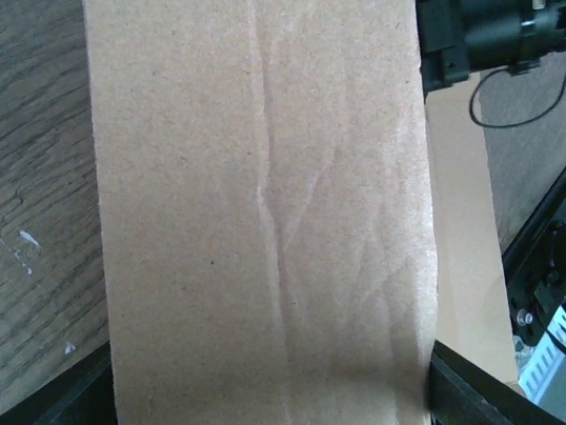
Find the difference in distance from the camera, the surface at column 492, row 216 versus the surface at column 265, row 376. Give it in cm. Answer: 32.3 cm.
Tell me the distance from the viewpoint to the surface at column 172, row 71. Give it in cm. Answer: 7.2 cm.
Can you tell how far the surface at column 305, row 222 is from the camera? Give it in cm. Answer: 7.4 cm.
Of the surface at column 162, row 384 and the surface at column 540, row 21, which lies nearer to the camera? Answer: The surface at column 162, row 384.
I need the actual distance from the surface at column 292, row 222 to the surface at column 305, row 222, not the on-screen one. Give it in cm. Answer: 0.2 cm.
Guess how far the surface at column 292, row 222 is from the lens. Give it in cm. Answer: 7.4 cm.
